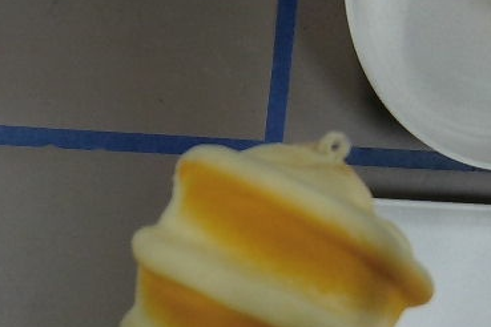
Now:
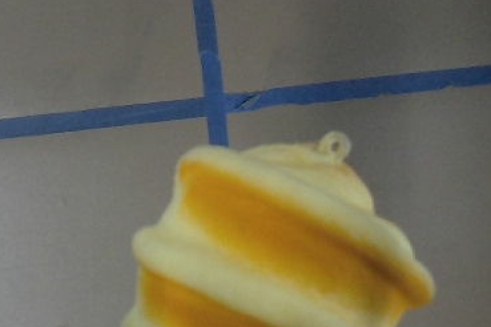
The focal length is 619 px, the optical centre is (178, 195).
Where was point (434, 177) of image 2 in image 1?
[28, 234]
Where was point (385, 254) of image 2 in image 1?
moved
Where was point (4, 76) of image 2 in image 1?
out of view
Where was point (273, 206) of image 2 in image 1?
moved
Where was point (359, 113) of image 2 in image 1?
out of view
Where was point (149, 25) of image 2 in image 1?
out of view
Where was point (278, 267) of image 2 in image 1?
moved
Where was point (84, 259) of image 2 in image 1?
out of view
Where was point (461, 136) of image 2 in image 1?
[58, 197]
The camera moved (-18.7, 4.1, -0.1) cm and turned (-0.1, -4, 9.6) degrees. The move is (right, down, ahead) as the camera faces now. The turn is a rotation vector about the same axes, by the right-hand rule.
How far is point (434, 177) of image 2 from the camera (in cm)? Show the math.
Match in image 1: (28, 234)
Lens distortion: small
With the camera's turn undone = (28, 234) rotated by (0.1, 4, -9.6) degrees = (81, 253)
Disparity in x = 81 - 434 = -353 px
Pixels from centre = 81 - 178 = -97 px
Depth = (focal length * move right - pixels from centre * move ahead) / disparity = (619 * (-18.7) - (-97) * (-0.1)) / (-353) = (-11575.3 - 9.7) / (-353) = -11585 / (-353) = 32.8 cm
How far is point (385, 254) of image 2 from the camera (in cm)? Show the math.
Match in image 1: it moved, so can't triangulate
Depth by eye ≈ 12.4 cm
